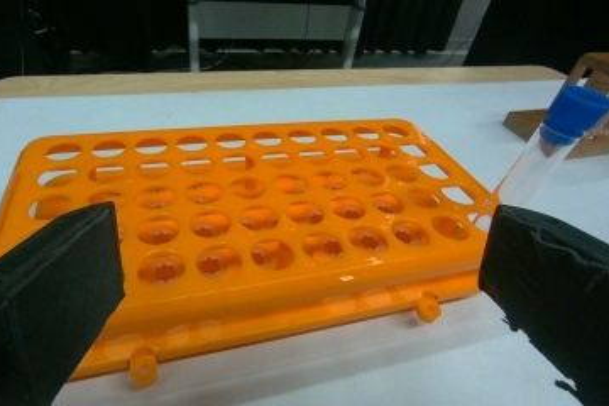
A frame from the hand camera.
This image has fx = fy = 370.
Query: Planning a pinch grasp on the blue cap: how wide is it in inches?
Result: 0.6in
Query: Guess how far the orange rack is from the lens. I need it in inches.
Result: 6.5in
